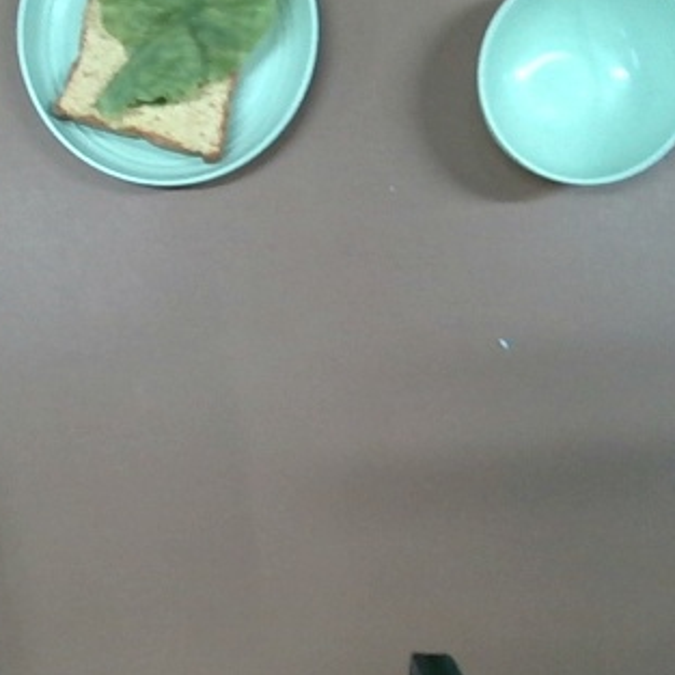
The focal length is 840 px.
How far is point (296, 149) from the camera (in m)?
0.578
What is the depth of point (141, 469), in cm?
61.0
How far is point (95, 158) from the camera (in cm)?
56.9
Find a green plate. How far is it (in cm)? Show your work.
Pixel: (274, 87)
Edges: (18, 31), (318, 31)
Size in the image = 318 − 18 = 300 px
Physical size ≈ 20.0 cm
Depth = focal length × physical size ÷ size in the image = 840 × 20.0 ÷ 300 = 56.0 cm
